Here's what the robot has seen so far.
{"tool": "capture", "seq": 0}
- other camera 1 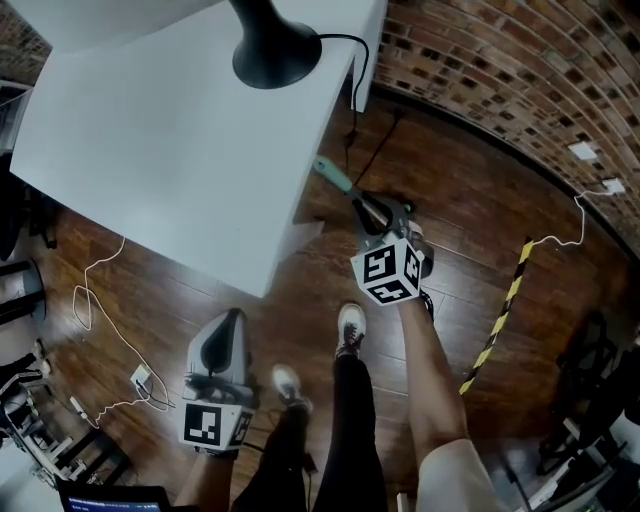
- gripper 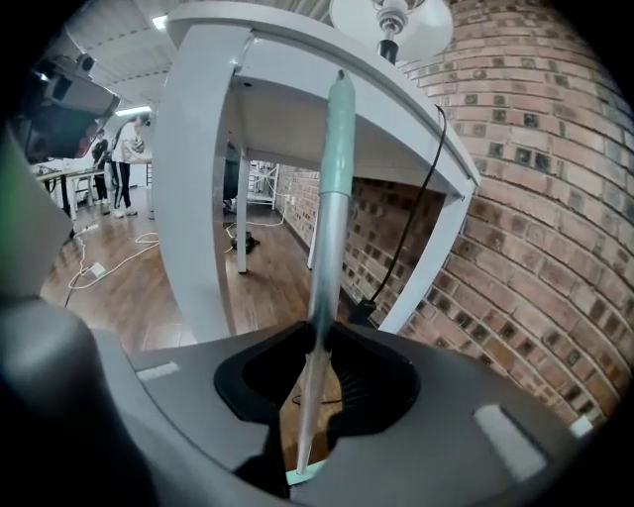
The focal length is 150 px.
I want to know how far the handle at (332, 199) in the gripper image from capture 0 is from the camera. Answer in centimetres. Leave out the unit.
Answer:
9.2
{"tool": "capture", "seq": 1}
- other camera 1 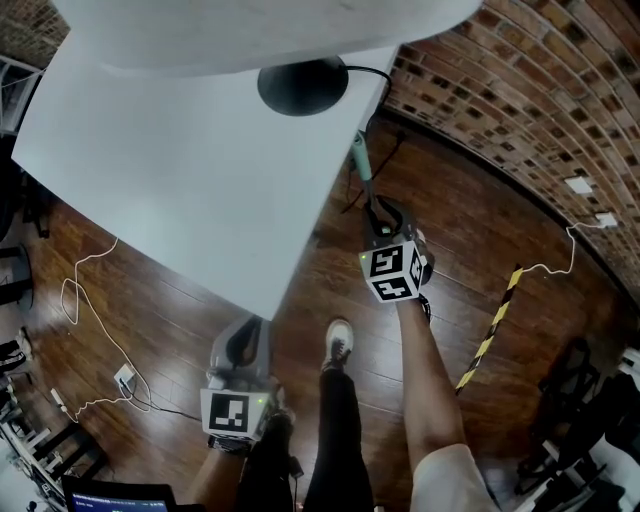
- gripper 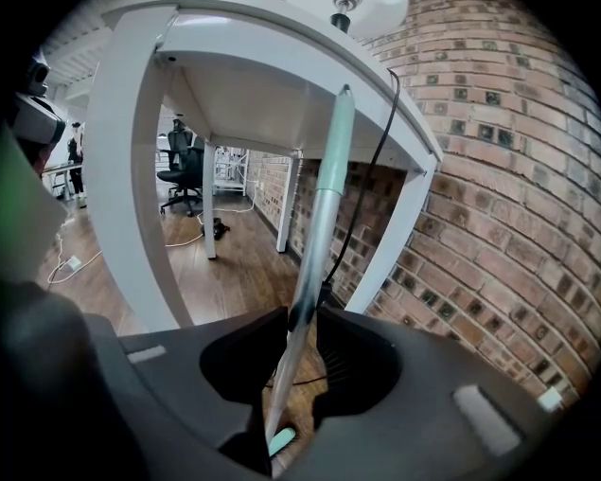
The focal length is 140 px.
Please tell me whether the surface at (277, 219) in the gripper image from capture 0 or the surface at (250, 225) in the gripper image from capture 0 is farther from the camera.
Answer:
surface at (277, 219) in the gripper image from capture 0
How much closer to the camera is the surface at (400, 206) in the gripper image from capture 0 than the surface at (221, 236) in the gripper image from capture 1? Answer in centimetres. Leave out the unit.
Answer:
62.0
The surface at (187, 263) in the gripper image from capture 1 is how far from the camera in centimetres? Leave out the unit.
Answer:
76.1
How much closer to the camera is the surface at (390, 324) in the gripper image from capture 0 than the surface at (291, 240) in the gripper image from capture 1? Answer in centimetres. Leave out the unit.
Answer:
60.1
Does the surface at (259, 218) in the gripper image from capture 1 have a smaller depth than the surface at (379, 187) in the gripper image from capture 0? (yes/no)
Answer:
no
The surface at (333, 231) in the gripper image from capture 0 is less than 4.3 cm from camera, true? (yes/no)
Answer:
no
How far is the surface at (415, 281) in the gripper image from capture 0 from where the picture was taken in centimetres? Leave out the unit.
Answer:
38.5
